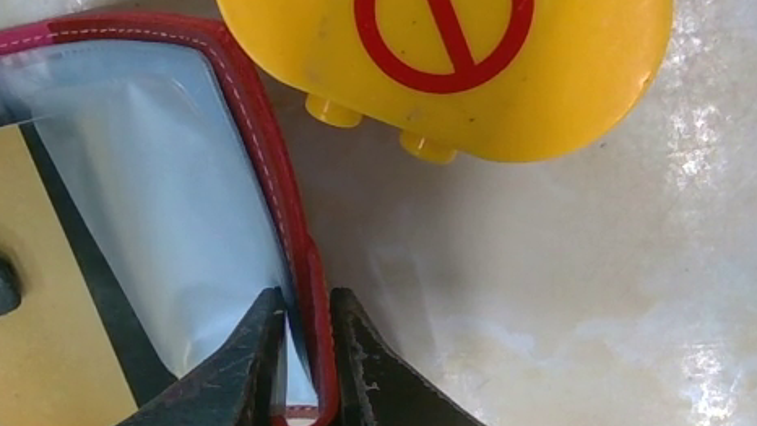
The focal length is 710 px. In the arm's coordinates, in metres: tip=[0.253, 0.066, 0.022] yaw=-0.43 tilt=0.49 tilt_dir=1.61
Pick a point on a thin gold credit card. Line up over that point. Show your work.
Thin gold credit card: pixel (46, 314)
Where the gripper would land: (310, 301)
Error right in the image ≈ -0.062 m
Error up in the image ≈ -0.011 m
Image right, in the arm's axes = (cos(yaw), sin(yaw)) = (cos(-0.43), sin(-0.43)) = (0.909, -0.417)
Image up, in the arm's axes = (-sin(yaw), cos(yaw)) = (0.417, 0.909)
Move = error right * image right + error up * image up = -0.062 * (0.909, -0.417) + (-0.011) * (0.417, 0.909) = (-0.061, 0.016) m
Goal = tip + move = (0.253, 0.066) + (-0.061, 0.016) = (0.192, 0.082) m
Distance to move = sqrt((-0.061)^2 + 0.016^2) = 0.063 m
Lined up already (within 0.02 m)? 0.063 >= 0.02, so no
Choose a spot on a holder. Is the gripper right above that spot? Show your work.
Holder: pixel (160, 142)
Where the gripper would land: (310, 301)
Error right in the image ≈ -0.031 m
Error up in the image ≈ 0.032 m
Image right, in the arm's axes = (cos(yaw), sin(yaw)) = (cos(-0.43), sin(-0.43)) = (0.909, -0.417)
Image up, in the arm's axes = (-sin(yaw), cos(yaw)) = (0.417, 0.909)
Move = error right * image right + error up * image up = -0.031 * (0.909, -0.417) + 0.032 * (0.417, 0.909) = (-0.015, 0.042) m
Goal = tip + move = (0.253, 0.066) + (-0.015, 0.042) = (0.238, 0.108) m
Distance to move = sqrt((-0.015)^2 + 0.042^2) = 0.045 m
Lined up (within 0.02 m)? 0.045 >= 0.02, so no
